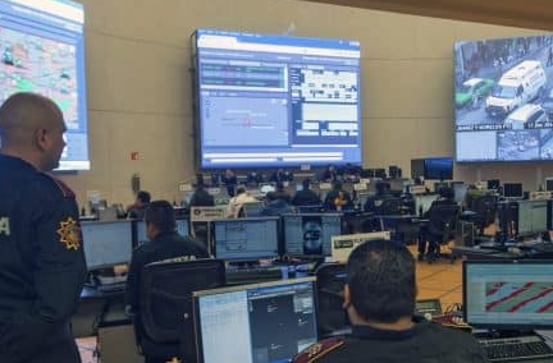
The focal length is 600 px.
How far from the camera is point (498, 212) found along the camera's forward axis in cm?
843

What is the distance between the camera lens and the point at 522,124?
529 inches

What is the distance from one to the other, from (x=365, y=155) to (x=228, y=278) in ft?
32.7

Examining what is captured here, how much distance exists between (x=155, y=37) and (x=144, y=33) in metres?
0.26

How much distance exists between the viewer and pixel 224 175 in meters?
11.7

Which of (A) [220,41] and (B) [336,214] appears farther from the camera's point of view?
(A) [220,41]

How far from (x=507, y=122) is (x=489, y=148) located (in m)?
0.72

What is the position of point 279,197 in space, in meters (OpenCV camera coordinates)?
(0.05, 0.23, 8.50)

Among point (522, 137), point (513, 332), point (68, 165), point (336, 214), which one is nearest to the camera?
point (513, 332)

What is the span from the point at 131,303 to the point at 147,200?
3625 mm

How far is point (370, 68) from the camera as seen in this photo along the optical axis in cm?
1423

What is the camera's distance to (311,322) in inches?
90.5

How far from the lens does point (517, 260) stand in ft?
8.75

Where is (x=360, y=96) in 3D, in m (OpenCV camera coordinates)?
(1.96, -1.98, 13.95)

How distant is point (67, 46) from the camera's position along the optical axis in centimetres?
888

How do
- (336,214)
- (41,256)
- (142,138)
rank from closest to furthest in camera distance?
1. (41,256)
2. (336,214)
3. (142,138)

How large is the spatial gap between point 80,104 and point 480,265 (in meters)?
7.69

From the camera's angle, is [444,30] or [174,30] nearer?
[174,30]

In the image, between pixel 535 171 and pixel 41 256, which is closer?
pixel 41 256

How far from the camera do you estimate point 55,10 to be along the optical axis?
861 centimetres

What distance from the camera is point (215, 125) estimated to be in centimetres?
1193

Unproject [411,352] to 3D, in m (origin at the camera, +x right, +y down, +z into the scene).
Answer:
(0.34, 0.43, 1.47)

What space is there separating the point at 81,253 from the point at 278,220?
3.47 meters
